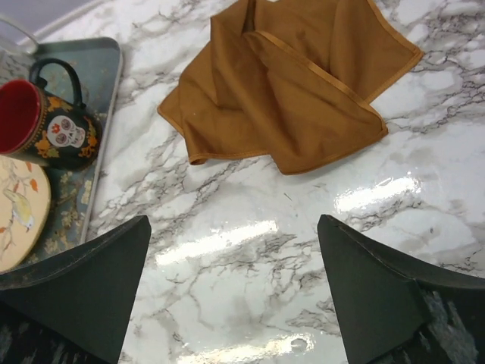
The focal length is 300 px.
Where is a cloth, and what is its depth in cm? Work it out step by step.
Pixel: (286, 76)
Edge pixels: (176, 87), (388, 87)
Span in pixels = 388 - 176 = 212 px
Physical span ~ 27.1 cm
Depth = focal length * physical span / span in pixels = 300 * 27.1 / 212 = 38.3 cm
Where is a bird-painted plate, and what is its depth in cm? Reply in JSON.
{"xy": [24, 181], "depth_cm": 49.9}
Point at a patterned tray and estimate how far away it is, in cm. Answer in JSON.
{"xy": [96, 60], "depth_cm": 51.4}
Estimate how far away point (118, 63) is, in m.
0.479
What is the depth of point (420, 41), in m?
0.348
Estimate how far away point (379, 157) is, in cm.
34.1
